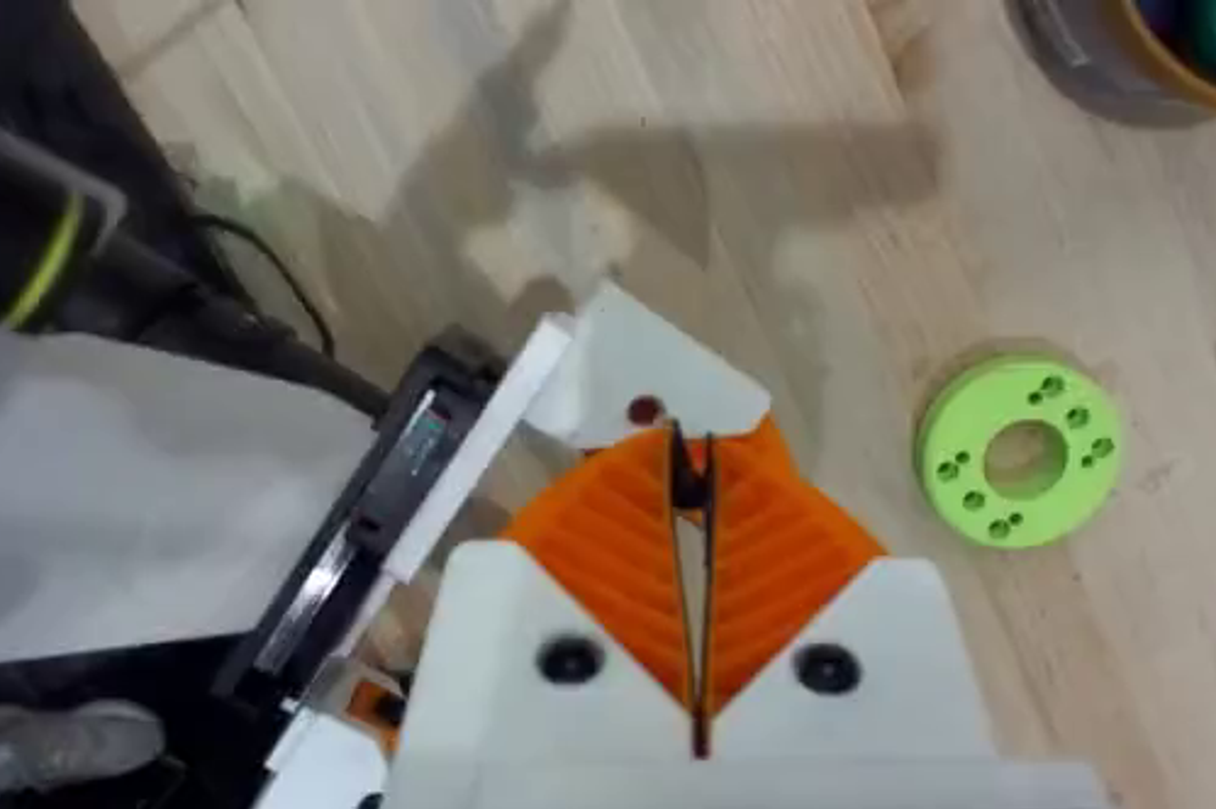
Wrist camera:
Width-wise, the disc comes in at 8.5 centimeters.
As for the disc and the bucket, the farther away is the disc.
